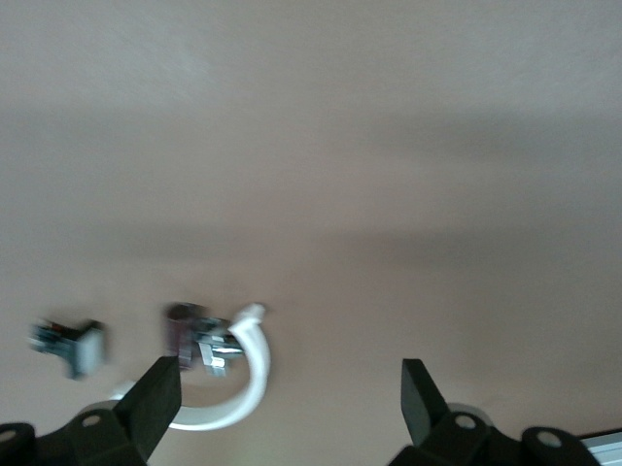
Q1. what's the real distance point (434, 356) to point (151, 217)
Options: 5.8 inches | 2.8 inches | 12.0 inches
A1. 12.0 inches

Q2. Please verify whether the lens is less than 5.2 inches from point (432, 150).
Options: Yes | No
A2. No

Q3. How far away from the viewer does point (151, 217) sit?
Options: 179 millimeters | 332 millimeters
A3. 332 millimeters

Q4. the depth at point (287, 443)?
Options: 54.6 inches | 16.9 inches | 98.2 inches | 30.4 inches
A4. 16.9 inches

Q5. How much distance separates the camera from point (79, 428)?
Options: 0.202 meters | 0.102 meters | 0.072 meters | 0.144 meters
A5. 0.102 meters

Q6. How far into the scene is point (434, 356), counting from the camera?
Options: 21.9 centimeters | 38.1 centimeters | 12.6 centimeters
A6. 38.1 centimeters

